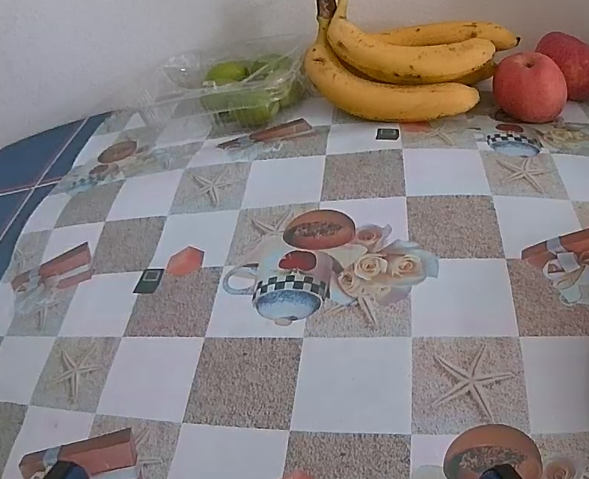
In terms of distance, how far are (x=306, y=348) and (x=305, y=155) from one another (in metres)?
0.202

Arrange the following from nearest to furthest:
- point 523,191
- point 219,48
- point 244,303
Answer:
1. point 244,303
2. point 523,191
3. point 219,48

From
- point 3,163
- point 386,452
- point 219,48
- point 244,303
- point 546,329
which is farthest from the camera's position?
point 3,163

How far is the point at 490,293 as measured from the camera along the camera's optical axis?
0.919ft

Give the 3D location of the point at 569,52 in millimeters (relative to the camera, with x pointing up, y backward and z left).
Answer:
(211, -399, -284)

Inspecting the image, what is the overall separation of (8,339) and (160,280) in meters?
0.154

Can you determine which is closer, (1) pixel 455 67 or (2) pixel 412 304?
(2) pixel 412 304

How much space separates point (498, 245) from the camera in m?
0.306

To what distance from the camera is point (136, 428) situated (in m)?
0.261

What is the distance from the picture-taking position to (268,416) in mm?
252

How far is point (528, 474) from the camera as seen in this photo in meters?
0.195

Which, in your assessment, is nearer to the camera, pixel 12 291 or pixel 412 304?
pixel 412 304

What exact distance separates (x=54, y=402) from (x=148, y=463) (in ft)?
0.327

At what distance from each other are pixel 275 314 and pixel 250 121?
0.252 m

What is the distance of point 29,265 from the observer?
0.407 metres

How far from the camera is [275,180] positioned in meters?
0.404

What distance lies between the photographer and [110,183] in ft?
1.511

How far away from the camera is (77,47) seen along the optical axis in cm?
56.6

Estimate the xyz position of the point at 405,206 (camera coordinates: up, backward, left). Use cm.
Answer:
(2.7, -34.8, -8.4)

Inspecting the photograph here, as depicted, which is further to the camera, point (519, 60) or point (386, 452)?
point (519, 60)

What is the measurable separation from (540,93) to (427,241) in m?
0.200

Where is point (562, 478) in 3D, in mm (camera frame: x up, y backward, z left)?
(-116, -188, -142)

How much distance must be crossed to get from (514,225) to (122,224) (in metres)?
0.332
